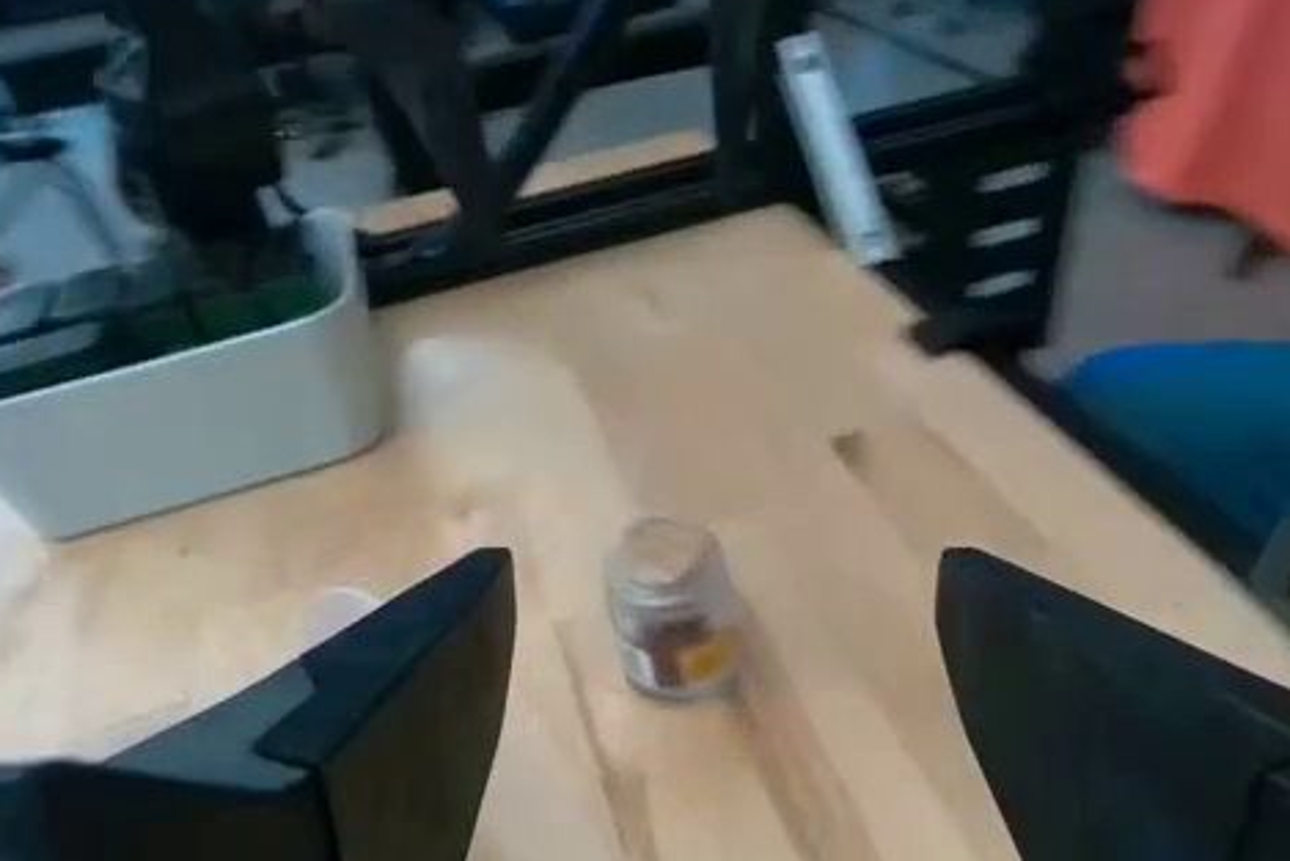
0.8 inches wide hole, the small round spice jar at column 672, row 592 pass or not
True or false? false
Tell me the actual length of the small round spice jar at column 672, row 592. 2.3 inches
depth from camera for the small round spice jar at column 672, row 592 11.0 inches
